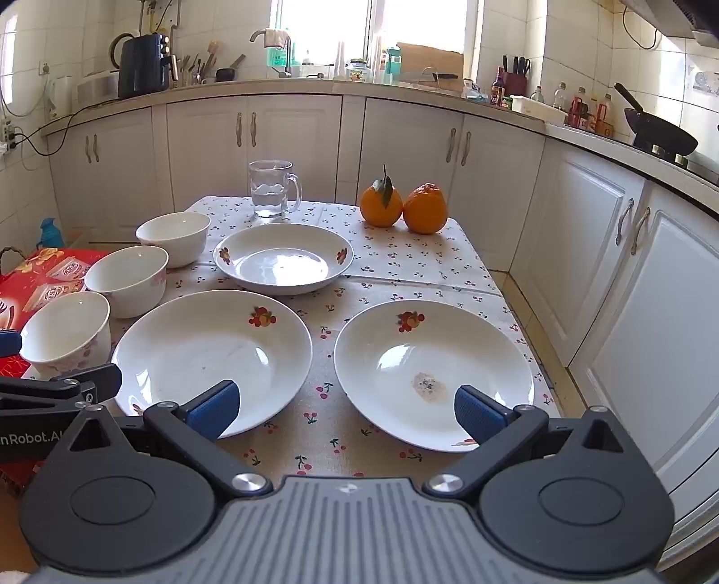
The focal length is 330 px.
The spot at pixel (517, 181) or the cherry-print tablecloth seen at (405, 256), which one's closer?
the cherry-print tablecloth seen at (405, 256)
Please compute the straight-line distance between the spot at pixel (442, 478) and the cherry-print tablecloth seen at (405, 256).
486 millimeters
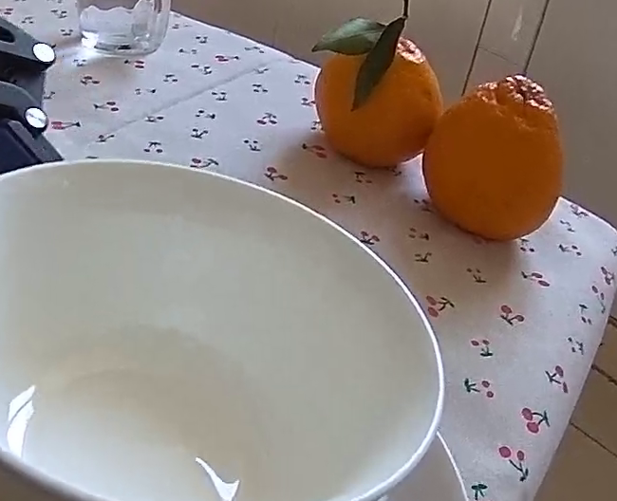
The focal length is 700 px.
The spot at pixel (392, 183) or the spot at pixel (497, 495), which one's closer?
the spot at pixel (497, 495)
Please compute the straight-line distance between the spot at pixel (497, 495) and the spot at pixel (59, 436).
196 millimeters
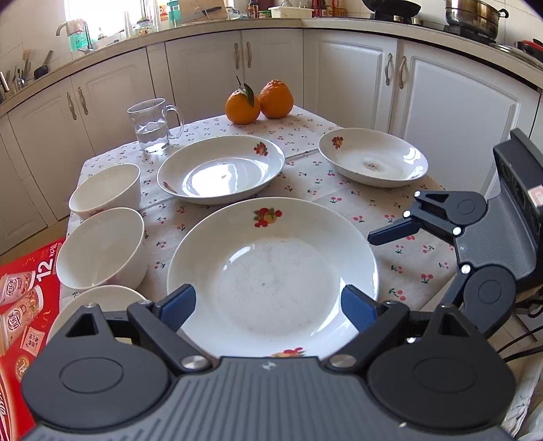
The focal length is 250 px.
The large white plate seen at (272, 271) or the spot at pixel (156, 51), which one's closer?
the large white plate seen at (272, 271)
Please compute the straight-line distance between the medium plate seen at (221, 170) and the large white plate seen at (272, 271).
212 millimeters
